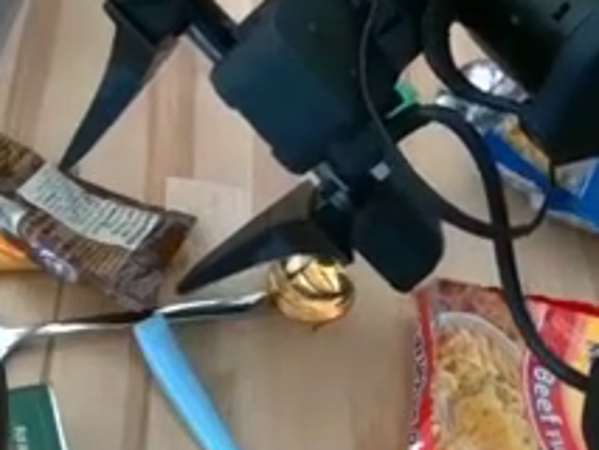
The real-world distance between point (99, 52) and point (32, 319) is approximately 0.18 meters.
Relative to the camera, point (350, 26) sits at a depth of 0.31 meters.
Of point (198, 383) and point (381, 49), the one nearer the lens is point (381, 49).
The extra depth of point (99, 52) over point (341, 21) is 0.19 meters.
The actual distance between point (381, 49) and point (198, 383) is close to 0.16 meters.
